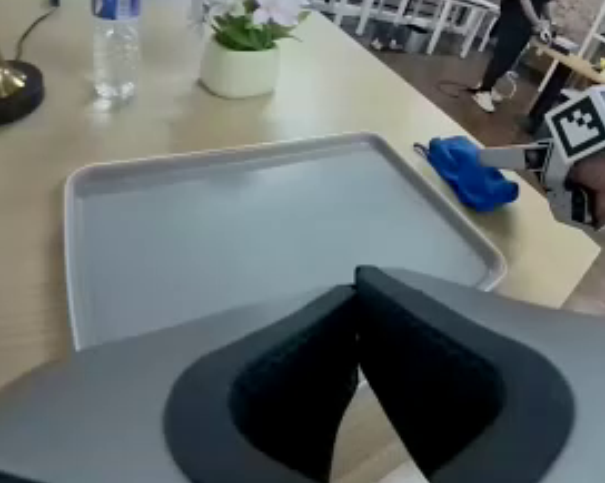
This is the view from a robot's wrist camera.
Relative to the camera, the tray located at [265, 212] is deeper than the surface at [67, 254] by 10.1 centimeters.
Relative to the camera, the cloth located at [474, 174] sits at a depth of 42.5 centimeters.
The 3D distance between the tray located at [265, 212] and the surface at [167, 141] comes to 16.2 centimeters.
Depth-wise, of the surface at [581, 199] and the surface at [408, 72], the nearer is the surface at [581, 199].
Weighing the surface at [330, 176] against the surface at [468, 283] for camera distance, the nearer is the surface at [468, 283].
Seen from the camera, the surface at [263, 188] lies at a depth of 36.9 centimeters.
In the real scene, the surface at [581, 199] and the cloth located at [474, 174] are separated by 15.0 centimeters, point to point.
